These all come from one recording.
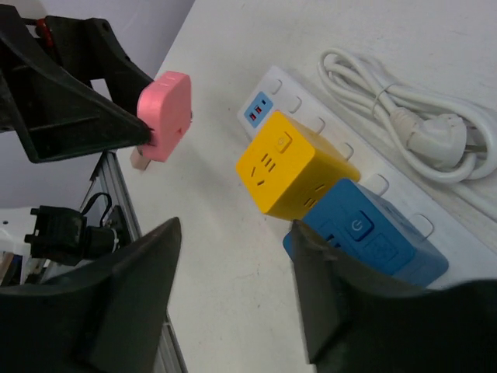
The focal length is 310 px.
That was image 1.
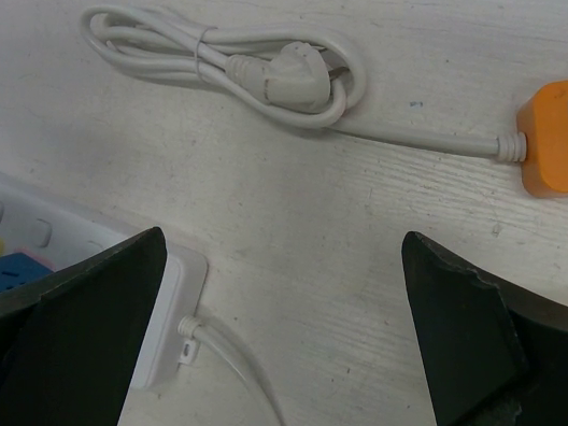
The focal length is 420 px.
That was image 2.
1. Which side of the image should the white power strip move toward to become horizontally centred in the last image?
Right
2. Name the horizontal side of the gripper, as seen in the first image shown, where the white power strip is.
Right
